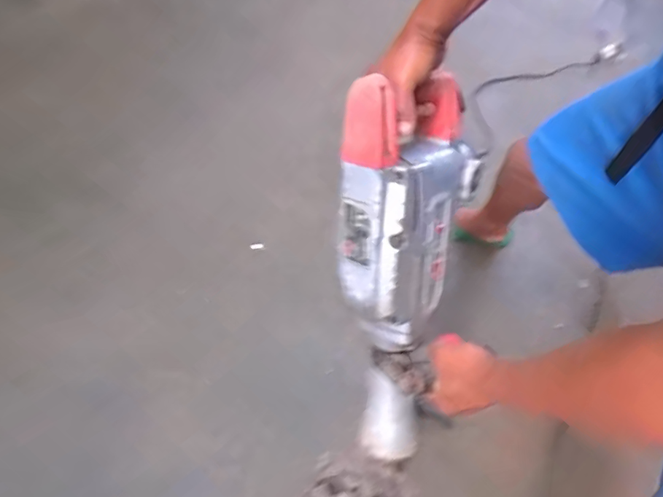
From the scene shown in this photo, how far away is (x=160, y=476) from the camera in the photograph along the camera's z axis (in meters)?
0.900

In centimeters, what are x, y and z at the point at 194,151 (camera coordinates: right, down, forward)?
(-42.0, -30.2, 155.1)

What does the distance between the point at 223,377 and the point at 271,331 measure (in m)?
0.128

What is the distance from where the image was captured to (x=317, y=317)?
1035 mm

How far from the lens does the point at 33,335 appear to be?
1.267 metres

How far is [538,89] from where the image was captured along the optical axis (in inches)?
64.14

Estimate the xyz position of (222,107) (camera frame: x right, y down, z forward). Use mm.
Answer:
(-349, -456, 1611)

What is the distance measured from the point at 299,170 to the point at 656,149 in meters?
1.578

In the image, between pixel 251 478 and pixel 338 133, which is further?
pixel 338 133

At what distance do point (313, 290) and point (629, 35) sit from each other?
61.87 inches

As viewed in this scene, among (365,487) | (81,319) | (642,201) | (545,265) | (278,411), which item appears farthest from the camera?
(81,319)

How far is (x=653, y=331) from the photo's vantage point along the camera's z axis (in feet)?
1.023

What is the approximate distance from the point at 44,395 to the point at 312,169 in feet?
4.270

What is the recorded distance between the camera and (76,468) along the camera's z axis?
0.887m

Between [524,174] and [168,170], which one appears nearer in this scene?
[524,174]

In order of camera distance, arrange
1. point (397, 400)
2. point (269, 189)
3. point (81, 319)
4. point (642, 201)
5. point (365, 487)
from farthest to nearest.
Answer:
point (269, 189) > point (81, 319) > point (365, 487) > point (397, 400) > point (642, 201)

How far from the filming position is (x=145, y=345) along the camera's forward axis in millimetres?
1071

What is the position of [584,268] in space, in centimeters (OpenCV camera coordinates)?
(62.0, 4.9, 114.6)

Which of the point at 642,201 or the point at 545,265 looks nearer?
the point at 642,201

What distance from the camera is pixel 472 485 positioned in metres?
0.886

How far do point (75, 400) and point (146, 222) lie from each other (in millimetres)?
545

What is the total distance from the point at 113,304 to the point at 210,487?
0.711 metres

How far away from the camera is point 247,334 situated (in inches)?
40.55
